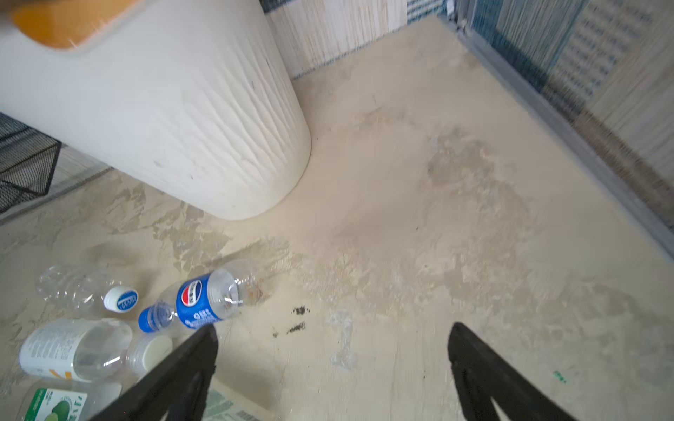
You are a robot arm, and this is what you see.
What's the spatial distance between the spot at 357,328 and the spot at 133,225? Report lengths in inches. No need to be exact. ~17 inches
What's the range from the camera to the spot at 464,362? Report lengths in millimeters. Roughly 83 millimeters.
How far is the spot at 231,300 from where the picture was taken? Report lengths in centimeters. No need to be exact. It's roughly 27 centimeters from the lens.
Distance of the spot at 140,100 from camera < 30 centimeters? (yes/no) Yes.
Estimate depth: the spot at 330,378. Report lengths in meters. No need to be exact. The spot at 330,378 sits about 0.25 meters away.
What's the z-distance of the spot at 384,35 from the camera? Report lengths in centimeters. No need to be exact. Approximately 45 centimeters.
